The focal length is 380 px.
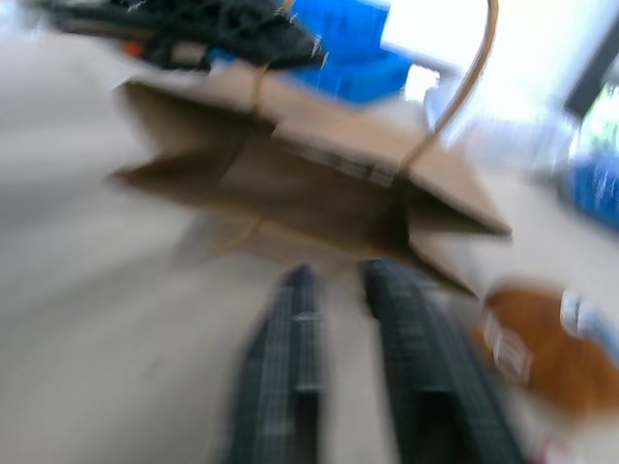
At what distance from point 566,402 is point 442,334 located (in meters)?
0.18

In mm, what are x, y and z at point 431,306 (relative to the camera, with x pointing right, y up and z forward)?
(25, -15, 74)

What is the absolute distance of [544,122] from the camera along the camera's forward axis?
463 millimetres

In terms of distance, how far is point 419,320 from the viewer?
0.07m

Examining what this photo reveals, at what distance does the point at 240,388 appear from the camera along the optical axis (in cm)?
6.1

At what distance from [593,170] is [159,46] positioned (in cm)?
46.4

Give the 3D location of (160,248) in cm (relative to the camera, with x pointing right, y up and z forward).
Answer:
(-9.7, -1.1, 25.5)

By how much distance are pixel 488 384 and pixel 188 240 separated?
23.3cm

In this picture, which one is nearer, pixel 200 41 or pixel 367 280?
pixel 367 280

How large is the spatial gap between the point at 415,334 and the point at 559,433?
0.20 m

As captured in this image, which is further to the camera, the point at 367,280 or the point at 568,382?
the point at 568,382

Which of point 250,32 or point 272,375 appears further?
point 250,32

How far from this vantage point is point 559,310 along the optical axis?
0.693 feet

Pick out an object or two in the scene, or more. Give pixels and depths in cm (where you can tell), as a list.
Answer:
- paper bag (318,174)
- brown plush toy (543,349): 20.5 cm

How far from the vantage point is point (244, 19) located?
0.508ft

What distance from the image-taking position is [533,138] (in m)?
0.47

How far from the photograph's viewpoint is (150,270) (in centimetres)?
23.9

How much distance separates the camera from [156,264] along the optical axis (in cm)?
24.4
